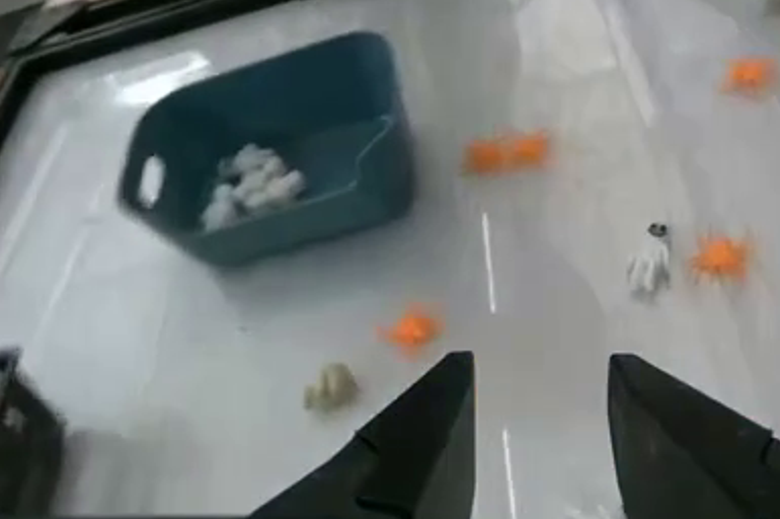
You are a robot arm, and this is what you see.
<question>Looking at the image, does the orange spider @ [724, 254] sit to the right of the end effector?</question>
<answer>Yes.</answer>
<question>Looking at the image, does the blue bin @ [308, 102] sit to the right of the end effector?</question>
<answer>No.</answer>
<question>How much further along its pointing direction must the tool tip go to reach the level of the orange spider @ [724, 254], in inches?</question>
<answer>Approximately 7.2 inches.</answer>
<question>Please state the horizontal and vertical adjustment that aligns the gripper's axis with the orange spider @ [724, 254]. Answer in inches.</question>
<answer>Right by 3.8 inches, then down by 1.6 inches.</answer>
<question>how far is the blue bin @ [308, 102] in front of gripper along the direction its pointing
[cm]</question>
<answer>Approximately 30.7 centimeters.</answer>
